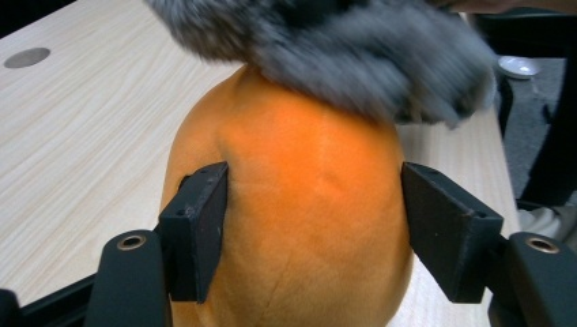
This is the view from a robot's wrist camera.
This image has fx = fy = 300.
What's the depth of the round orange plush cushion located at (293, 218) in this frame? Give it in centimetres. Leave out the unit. 7.8
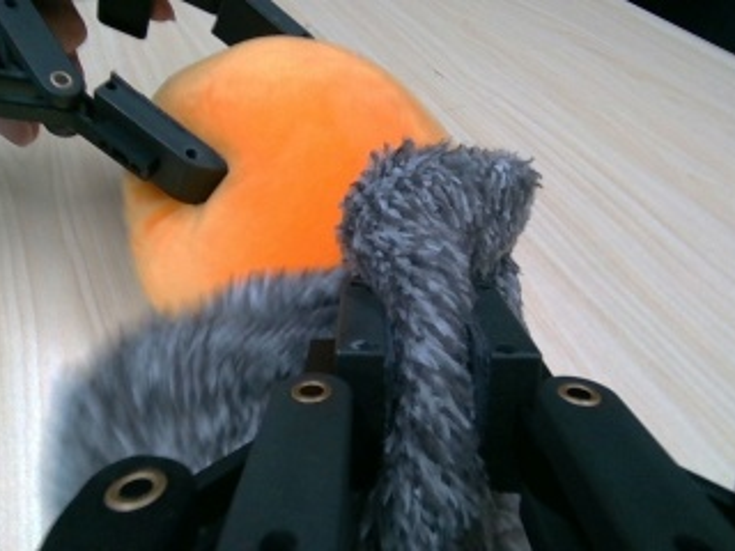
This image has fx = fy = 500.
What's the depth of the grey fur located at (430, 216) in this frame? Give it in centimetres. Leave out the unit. 8.8
